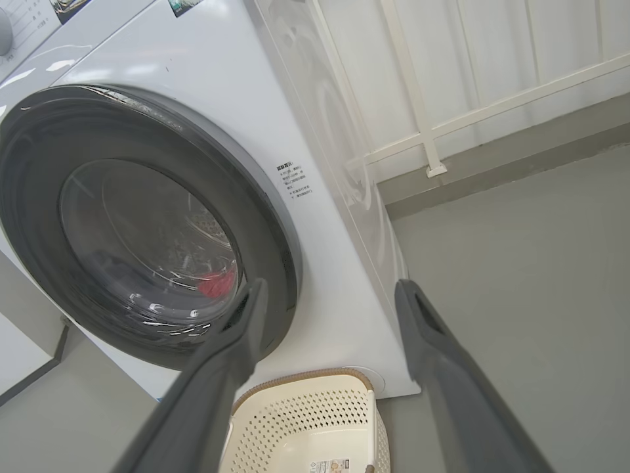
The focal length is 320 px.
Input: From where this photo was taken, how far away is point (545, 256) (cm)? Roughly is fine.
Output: about 77 centimetres
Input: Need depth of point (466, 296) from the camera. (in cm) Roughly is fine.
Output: about 77 centimetres
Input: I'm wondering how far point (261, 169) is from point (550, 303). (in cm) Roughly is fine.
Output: about 65 centimetres
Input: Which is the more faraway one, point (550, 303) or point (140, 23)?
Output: point (550, 303)
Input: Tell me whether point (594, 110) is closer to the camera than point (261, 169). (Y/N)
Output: N
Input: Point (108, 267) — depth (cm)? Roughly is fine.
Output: about 59 centimetres
